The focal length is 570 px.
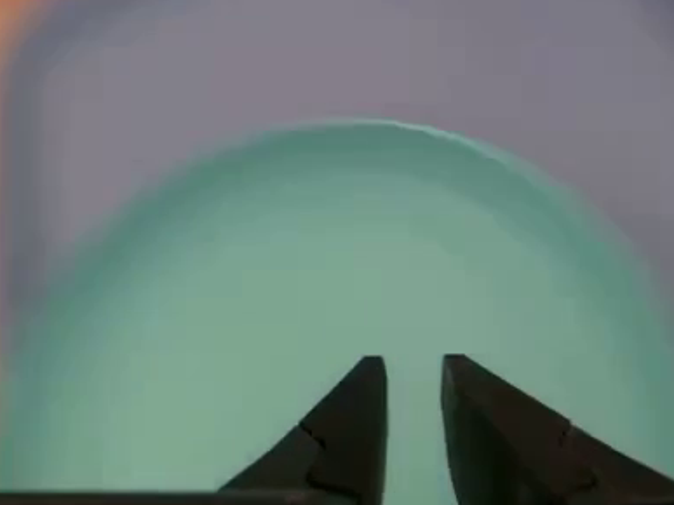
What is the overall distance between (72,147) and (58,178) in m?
0.02

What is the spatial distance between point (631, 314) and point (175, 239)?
0.20 m

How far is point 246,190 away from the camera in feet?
0.86

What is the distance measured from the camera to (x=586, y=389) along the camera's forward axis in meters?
0.20

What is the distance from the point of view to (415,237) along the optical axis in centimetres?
23.3

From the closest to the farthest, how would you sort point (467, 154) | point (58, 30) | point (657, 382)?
point (657, 382), point (467, 154), point (58, 30)

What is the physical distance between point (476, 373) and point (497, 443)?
22 millimetres

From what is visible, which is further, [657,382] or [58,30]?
[58,30]

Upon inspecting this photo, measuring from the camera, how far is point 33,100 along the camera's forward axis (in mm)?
324

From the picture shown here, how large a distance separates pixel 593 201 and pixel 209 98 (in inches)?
7.38

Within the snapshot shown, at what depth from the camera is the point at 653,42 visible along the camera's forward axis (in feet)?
0.77

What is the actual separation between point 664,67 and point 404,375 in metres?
0.17

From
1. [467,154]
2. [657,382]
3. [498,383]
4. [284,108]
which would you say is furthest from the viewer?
[284,108]

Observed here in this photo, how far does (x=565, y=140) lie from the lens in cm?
23.0

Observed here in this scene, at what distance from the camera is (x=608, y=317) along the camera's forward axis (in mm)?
202

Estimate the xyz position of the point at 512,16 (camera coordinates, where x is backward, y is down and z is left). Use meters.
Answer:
(-0.259, -0.108, -0.081)

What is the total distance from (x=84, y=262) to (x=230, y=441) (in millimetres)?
115

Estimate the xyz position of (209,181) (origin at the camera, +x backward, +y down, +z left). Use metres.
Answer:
(-0.270, -0.033, 0.060)

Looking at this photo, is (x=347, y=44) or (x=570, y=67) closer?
(x=570, y=67)

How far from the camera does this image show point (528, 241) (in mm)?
220

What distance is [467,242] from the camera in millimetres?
227

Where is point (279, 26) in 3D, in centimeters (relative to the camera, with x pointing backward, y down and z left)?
(-29.3, -11.4, 2.9)

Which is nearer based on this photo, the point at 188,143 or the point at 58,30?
the point at 188,143
